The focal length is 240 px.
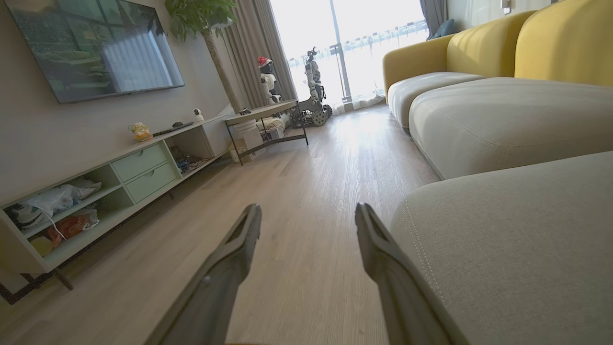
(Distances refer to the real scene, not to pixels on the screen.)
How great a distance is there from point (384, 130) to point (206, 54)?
2.410 metres

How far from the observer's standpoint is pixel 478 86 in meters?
1.215

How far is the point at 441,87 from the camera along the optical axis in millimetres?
1585

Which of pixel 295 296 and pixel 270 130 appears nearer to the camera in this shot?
pixel 295 296

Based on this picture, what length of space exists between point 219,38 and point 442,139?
3.428 m

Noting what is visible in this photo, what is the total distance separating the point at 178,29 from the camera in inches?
100.22

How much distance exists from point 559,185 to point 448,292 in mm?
262

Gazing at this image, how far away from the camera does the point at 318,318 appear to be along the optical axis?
0.659 meters

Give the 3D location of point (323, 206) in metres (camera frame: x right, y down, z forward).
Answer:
(0.093, 0.177, 1.235)

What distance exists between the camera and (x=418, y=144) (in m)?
1.382

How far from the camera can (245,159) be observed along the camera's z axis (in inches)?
100.25

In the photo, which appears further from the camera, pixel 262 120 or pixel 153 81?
pixel 262 120

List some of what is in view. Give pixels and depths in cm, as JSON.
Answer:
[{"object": "low cabinet", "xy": [110, 187], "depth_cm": 146.0}]

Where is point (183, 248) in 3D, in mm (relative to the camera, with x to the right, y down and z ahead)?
(-624, 391, 1221)

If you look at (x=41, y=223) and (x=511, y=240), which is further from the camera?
(x=41, y=223)

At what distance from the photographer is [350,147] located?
6.666 feet

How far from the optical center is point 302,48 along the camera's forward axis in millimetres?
3743

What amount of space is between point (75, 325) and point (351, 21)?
4.167 metres
